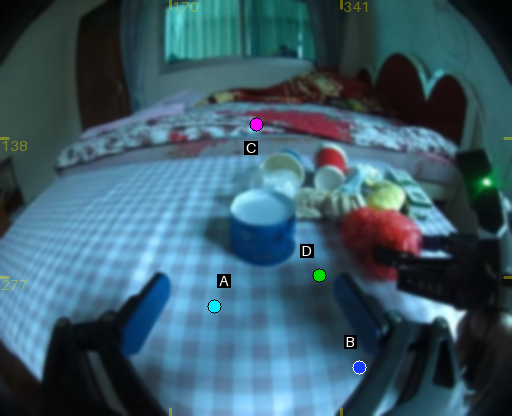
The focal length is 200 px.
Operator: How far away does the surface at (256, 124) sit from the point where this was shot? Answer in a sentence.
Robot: The distance from the camera to the surface at (256, 124) is 49.1 cm.
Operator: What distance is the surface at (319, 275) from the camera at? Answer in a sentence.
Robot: In camera coordinates, the surface at (319, 275) has a depth of 18.6 cm.
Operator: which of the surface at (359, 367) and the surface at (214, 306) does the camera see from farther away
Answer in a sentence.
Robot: Comparing the surface at (359, 367) with the surface at (214, 306), the object at greater depth is the surface at (214, 306).
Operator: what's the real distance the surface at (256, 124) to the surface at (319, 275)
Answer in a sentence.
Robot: The straight-line distance between the surface at (256, 124) and the surface at (319, 275) is 44.1 cm.
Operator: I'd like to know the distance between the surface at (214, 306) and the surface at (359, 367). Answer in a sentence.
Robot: Between the surface at (214, 306) and the surface at (359, 367), the distance is 13.9 cm.
